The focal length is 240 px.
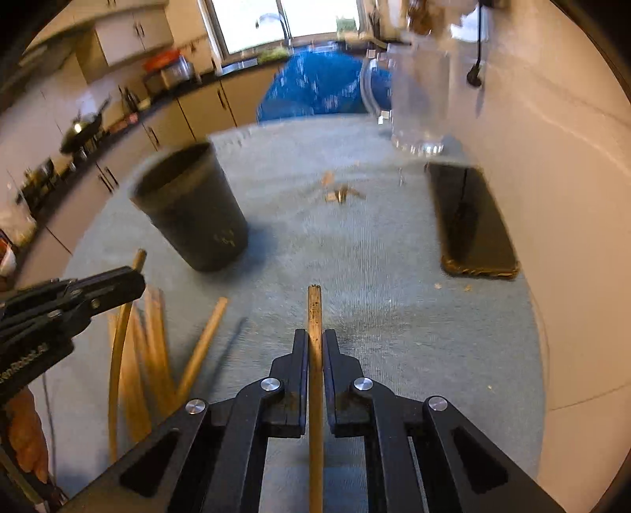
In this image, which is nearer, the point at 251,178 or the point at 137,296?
the point at 137,296

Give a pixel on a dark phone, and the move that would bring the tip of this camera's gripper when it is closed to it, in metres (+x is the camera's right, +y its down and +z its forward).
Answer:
(471, 221), offset (0.153, -0.085, 0.062)

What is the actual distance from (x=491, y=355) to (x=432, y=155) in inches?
10.34

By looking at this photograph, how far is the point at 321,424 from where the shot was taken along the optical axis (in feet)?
0.334

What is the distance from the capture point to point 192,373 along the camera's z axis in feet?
0.520

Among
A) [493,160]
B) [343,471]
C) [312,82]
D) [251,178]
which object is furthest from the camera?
[312,82]

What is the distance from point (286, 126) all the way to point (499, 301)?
420mm

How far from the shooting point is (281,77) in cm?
49.7

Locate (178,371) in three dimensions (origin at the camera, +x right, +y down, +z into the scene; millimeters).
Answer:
(-109, 81, 166)

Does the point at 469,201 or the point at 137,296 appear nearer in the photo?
the point at 137,296

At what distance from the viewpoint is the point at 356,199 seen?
0.240 m

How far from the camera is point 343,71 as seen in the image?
496 millimetres

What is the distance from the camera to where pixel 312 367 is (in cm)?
10.4

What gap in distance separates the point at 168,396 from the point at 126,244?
245 millimetres

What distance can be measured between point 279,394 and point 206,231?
15.0 cm

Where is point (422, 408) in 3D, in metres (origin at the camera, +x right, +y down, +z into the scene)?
(0.037, 0.045, 0.066)

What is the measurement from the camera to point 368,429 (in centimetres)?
6.4

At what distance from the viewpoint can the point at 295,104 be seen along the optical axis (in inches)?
21.85
